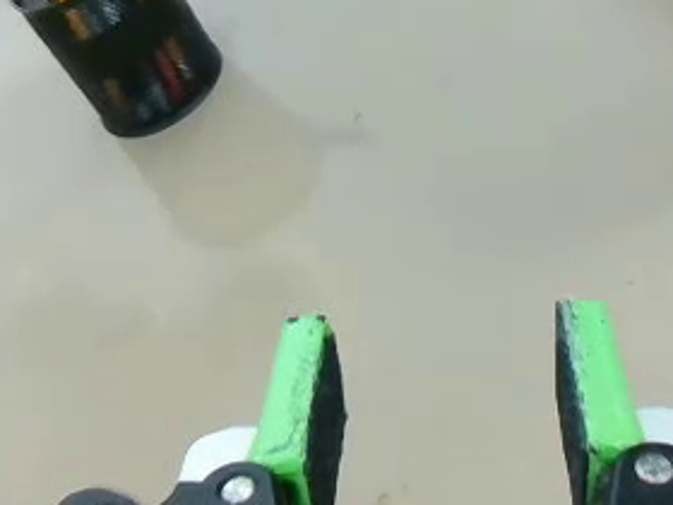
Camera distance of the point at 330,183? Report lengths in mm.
403 millimeters
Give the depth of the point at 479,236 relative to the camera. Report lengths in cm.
35.4 centimeters
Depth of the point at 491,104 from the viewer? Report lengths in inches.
15.5 inches
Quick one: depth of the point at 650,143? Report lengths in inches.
13.7 inches
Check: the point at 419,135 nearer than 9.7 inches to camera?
nope
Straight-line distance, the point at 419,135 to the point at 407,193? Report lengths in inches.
1.3 inches
